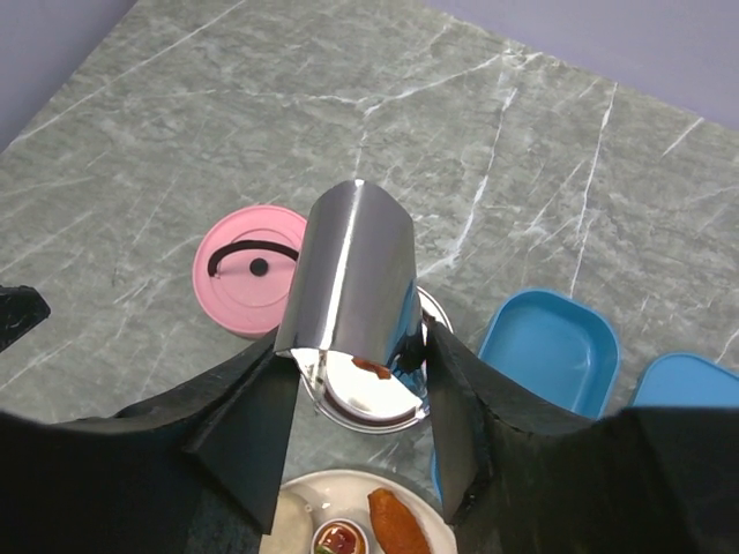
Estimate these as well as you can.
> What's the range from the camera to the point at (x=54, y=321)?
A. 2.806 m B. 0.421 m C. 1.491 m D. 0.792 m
B
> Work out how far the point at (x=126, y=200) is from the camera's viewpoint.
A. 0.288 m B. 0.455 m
B
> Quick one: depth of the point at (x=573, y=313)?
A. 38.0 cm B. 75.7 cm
A
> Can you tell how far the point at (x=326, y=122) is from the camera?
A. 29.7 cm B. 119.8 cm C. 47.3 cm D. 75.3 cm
C
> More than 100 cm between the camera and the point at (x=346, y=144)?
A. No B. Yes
A
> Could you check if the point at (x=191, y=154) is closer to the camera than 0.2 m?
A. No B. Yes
A
